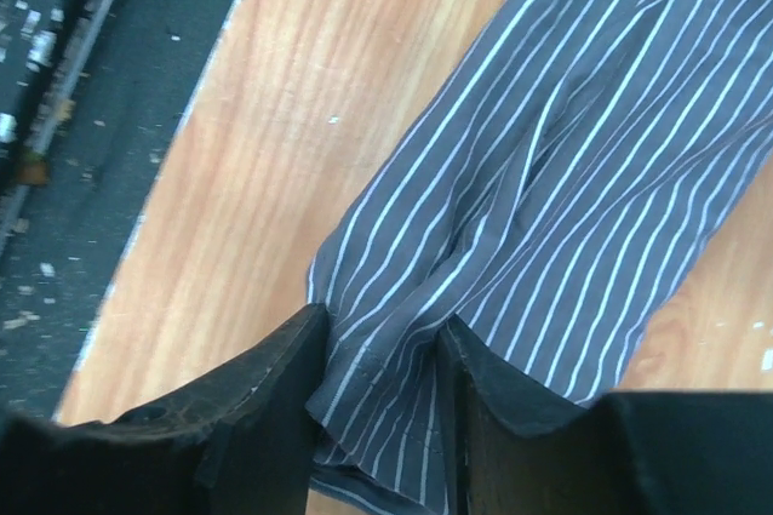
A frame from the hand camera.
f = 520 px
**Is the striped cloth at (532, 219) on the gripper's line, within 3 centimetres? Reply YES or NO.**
NO

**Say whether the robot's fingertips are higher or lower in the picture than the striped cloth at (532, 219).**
lower

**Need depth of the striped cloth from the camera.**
14.7 centimetres

